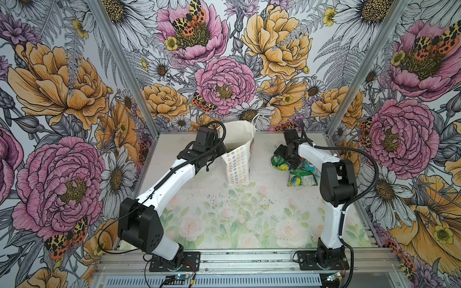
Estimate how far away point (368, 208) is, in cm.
93.4
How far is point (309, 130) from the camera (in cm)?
128.7
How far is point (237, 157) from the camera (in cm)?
83.2
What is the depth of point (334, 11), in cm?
76.2
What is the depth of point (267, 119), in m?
1.20
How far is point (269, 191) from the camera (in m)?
0.97
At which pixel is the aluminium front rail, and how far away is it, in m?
(220, 268), 0.747 m
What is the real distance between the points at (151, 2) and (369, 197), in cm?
132.8
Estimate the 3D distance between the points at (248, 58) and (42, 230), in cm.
100.6
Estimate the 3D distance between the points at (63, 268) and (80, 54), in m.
0.74
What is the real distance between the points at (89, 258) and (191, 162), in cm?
58.7
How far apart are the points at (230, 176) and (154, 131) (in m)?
0.67
